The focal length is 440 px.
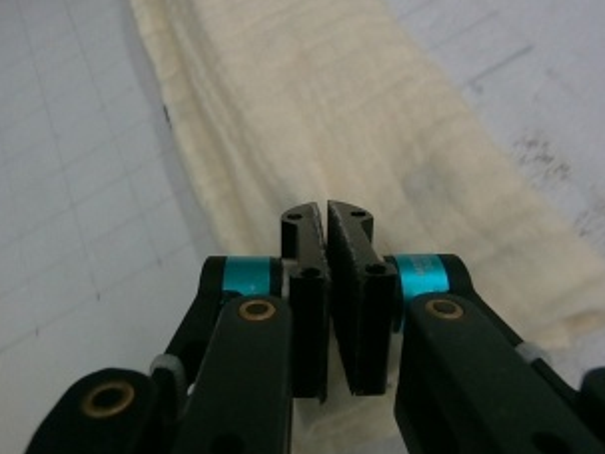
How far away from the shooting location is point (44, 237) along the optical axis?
15.6cm

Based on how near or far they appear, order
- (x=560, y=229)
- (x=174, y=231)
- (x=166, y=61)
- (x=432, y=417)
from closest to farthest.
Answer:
1. (x=432, y=417)
2. (x=560, y=229)
3. (x=174, y=231)
4. (x=166, y=61)

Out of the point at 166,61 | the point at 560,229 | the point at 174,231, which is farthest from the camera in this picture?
the point at 166,61

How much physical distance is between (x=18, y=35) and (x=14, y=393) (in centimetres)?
17.7

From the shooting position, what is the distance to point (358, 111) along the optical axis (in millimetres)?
150

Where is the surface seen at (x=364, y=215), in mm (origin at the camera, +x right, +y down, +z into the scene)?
(14, -3, 99)

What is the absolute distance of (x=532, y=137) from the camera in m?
0.135

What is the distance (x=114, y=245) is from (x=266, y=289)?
88 mm

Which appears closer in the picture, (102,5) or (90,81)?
(90,81)

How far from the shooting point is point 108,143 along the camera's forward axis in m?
0.168

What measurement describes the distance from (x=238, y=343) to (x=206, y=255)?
8.2 cm

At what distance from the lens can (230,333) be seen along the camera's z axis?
0.207 ft

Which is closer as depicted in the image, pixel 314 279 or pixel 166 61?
pixel 314 279

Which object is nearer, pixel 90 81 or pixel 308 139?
pixel 308 139

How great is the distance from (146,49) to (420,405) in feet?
0.594

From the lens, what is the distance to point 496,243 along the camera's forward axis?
124 mm

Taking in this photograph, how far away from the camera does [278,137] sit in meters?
0.150

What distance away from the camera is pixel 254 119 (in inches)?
6.09

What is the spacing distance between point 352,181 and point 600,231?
6.8 centimetres

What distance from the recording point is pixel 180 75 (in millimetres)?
175

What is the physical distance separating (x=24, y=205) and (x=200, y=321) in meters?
0.129

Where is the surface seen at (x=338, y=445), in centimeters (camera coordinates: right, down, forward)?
(0.8, 4.9, 9.9)

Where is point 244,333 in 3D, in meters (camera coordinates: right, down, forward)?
(-0.009, 0.016, 0.063)
